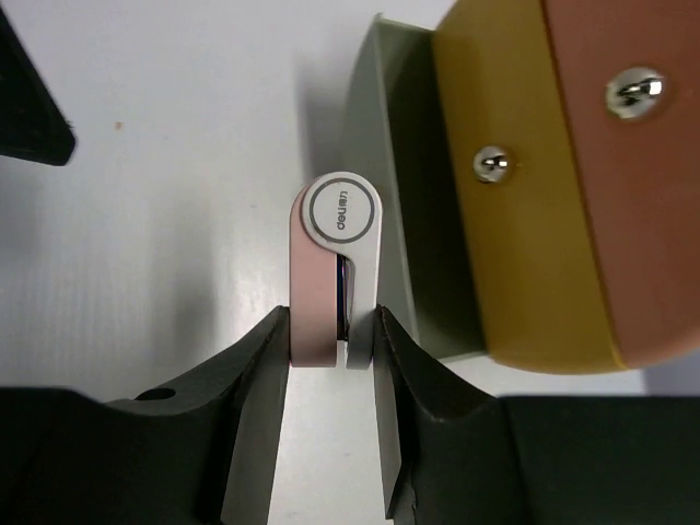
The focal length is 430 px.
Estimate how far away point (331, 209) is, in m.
0.14
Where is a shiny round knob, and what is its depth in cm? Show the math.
Location: (636, 90)
Edge pixels: (618, 75), (651, 108)
Span in pixels = √((651 - 618)² + (108 - 75)²) = 47 px
Actual span ≈ 1.8 cm
Distance from the camera = focal length · actual span / span in pixels = 430 · 1.8 / 47 = 16.5 cm
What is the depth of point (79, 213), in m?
0.26
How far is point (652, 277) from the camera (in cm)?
16.6
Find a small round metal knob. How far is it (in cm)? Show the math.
Location: (492, 163)
Edge pixels: (492, 146), (492, 183)
Span in pixels = 183 - 146 = 37 px
Actual span ≈ 1.9 cm
Distance from the camera = focal length · actual span / span in pixels = 430 · 1.9 / 37 = 22.1 cm
